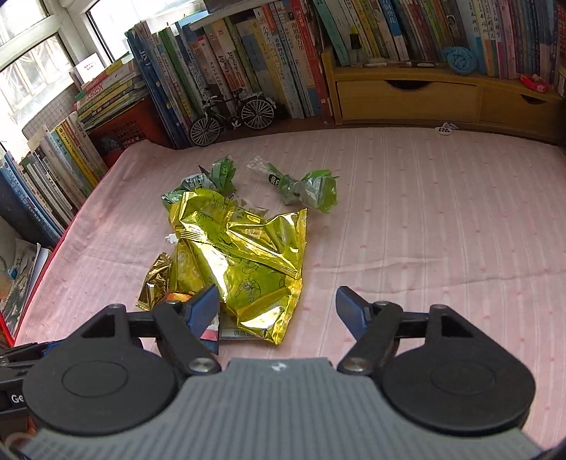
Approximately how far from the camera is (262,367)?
0.184 ft

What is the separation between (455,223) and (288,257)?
0.189m

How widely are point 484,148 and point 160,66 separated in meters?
0.582

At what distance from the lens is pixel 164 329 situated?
0.235ft

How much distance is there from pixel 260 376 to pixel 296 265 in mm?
203

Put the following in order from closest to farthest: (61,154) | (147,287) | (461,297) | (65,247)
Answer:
(461,297), (147,287), (65,247), (61,154)

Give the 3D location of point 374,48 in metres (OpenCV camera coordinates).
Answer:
(0.158, -0.300, 0.352)

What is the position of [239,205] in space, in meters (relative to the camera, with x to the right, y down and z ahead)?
(-0.047, -0.024, 0.296)

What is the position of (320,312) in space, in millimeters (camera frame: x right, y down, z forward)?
(37, 80, 235)

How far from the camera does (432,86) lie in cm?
31.8

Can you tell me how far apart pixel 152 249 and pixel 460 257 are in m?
0.393

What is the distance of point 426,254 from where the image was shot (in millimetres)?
236

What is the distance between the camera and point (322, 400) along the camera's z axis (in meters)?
0.045

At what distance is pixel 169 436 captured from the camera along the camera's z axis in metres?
0.033

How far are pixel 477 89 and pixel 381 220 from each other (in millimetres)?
287

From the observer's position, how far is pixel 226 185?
36.4cm

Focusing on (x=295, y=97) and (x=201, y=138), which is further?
(x=201, y=138)

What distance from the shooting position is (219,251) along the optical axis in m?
0.235

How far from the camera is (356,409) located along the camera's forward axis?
0.042 metres

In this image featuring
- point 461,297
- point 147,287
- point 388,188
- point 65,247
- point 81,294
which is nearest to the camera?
point 461,297

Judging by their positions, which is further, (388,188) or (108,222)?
(108,222)

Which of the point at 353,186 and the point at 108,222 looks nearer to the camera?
the point at 353,186

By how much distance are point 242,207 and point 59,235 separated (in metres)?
0.470
